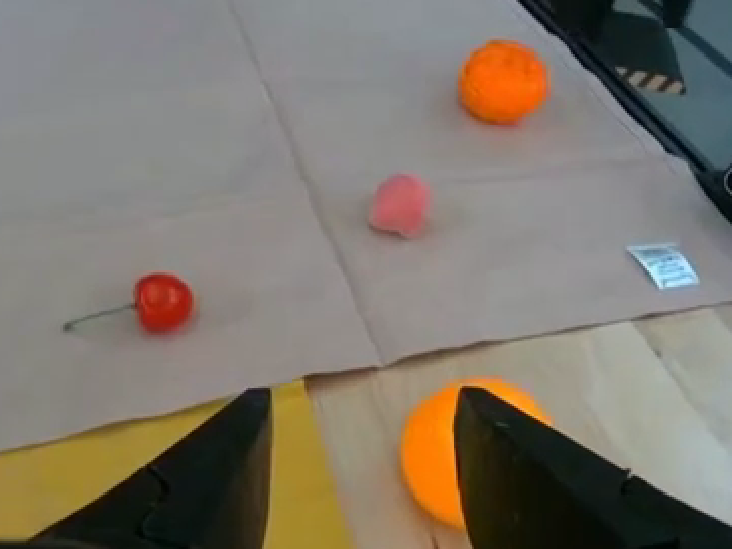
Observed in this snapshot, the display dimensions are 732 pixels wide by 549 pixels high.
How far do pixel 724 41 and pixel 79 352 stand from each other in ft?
9.145

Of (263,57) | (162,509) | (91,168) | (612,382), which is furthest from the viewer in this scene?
(263,57)

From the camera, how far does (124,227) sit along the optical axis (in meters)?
0.310

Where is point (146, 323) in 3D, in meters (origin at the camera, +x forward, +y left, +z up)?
(0.266, 0.093, -0.021)

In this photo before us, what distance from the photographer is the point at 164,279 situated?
0.268 m

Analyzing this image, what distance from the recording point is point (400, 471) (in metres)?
0.252

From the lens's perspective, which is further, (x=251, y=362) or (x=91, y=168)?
(x=91, y=168)

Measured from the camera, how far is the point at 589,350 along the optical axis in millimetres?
312

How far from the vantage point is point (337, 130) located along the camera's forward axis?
390 mm

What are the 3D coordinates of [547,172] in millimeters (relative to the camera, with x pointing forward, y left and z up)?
(397, -104, 59)

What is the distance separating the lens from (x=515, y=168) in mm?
393

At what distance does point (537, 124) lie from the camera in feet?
1.404

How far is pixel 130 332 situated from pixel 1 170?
0.129m

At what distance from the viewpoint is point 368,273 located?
0.317 meters

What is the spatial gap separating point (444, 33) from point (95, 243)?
0.308 metres

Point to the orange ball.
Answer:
(444, 455)

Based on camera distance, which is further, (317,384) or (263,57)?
(263,57)

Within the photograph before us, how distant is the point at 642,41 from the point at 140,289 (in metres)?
2.562
